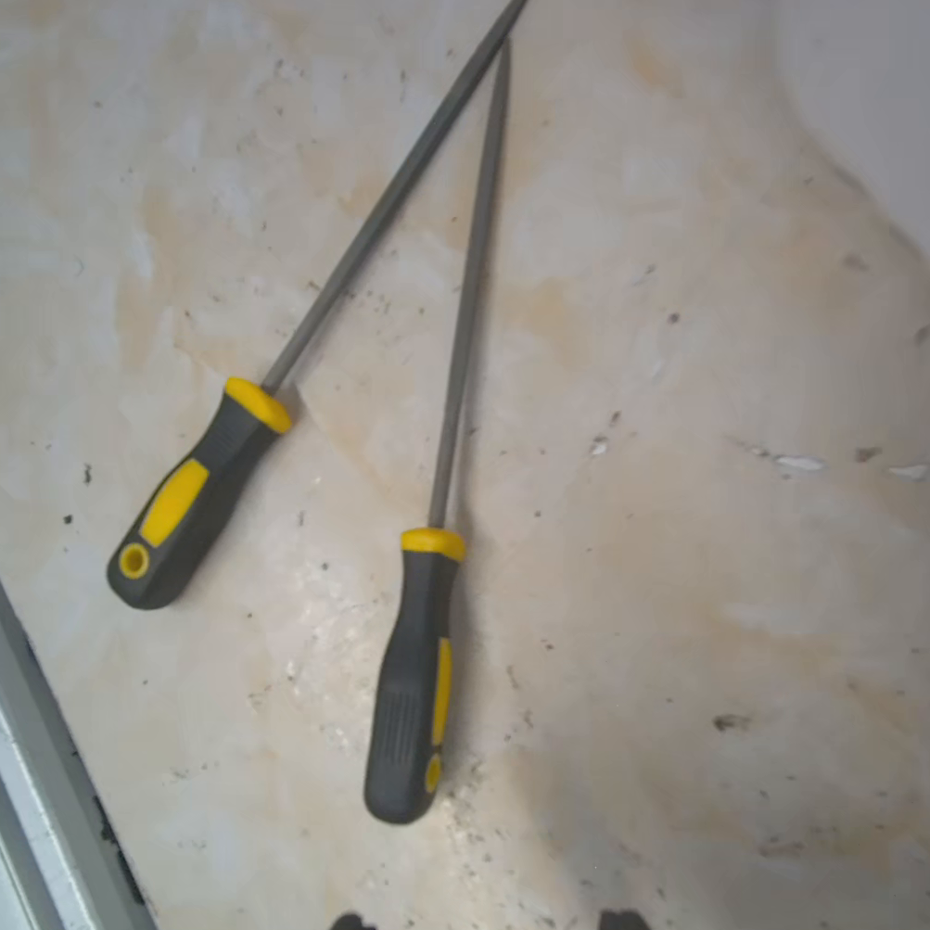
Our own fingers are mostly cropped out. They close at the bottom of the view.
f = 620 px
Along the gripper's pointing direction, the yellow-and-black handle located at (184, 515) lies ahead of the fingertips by 79 mm.
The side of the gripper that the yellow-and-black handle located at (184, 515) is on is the left.
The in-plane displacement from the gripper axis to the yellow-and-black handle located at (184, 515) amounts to 77 mm to the left and 28 mm up.
